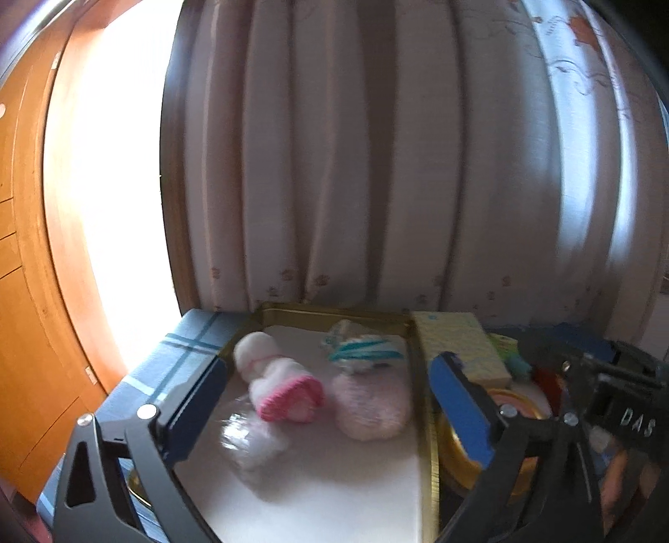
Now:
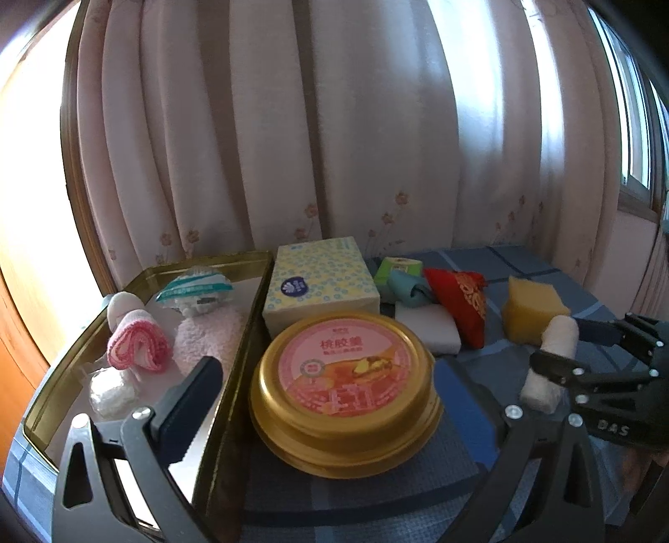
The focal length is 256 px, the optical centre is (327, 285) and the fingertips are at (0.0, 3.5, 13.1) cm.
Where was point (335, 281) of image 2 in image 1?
[480, 360]
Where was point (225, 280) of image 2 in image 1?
[396, 348]
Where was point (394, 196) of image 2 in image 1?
[501, 278]
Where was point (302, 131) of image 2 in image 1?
[450, 209]
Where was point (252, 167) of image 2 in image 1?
[400, 231]
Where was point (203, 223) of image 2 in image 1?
[336, 271]
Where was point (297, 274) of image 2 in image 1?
[448, 349]
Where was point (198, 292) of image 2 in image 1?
[374, 357]
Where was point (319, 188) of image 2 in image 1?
[448, 262]
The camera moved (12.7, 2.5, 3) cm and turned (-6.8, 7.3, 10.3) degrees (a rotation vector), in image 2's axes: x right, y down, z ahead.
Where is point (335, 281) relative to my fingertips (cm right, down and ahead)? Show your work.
Match in image 1: (480, 360)
Lens distortion: too large to triangulate
Depth by eye ≈ 21.2 cm
Right of the camera = (x - centre x) · depth / focal length = (335 - 327) · 21.2 / 256 = 0.7 cm
Down from the camera = (y - centre y) · depth / focal length = (281 - 285) · 21.2 / 256 = -0.3 cm
From the fingertips = (right, down, depth) - fingertips = (0.7, -0.3, 21.2) - (0.0, 3.5, 13.1) = (0.7, -3.8, 8.1) cm
Between the fingers? no
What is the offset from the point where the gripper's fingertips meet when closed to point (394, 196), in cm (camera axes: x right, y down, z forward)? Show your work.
Match in image 1: (501, 278)
Lens distortion: too large to triangulate
Depth by eye ≈ 32.8 cm
Right of the camera ≈ 9.3 cm
Down from the camera ≈ -12.2 cm
From the fingertips = (right, down, depth) - fingertips = (9.3, -12.2, 32.8) - (0.0, 3.5, 13.1) = (9.3, -15.7, 19.7) cm
Between the fingers? no
